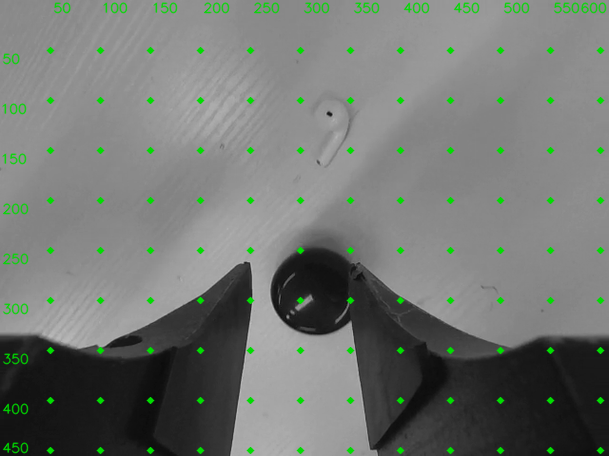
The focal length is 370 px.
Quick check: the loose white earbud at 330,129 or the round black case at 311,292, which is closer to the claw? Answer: the round black case
